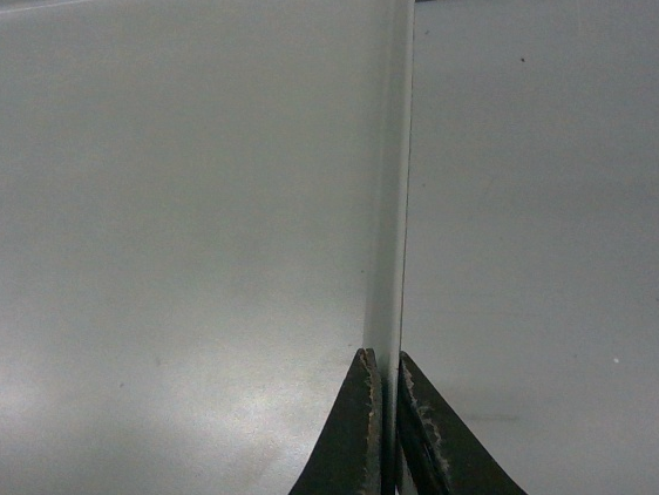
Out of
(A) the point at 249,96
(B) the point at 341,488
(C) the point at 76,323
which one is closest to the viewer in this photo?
(B) the point at 341,488

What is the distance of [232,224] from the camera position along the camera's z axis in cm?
13.3

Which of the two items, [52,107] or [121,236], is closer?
[121,236]

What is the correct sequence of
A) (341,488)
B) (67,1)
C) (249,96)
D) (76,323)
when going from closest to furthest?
(341,488) < (76,323) < (249,96) < (67,1)

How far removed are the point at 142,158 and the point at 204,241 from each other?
0.042 metres

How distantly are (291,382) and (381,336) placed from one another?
0.029 m

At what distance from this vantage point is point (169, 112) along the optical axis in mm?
161

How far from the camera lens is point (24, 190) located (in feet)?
0.508

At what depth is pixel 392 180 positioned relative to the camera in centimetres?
13.0

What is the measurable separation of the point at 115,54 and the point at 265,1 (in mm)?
60

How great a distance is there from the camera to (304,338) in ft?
0.372

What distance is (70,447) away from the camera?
10.8cm

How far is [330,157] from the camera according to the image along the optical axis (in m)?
0.137

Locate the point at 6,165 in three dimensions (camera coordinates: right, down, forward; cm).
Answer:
(-11.1, -2.8, 16.2)

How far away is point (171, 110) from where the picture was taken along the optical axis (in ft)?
0.529

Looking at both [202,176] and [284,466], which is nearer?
[284,466]

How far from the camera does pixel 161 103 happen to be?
0.164 m

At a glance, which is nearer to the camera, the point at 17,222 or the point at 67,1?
the point at 17,222

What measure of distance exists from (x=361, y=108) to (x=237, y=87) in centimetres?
4.5

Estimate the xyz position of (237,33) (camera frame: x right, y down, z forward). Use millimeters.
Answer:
(-33, -78, 171)

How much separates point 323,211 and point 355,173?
1.5 cm

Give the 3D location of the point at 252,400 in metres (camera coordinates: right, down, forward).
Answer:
(-0.018, 0.036, 0.109)

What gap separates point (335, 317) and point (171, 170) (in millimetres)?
74
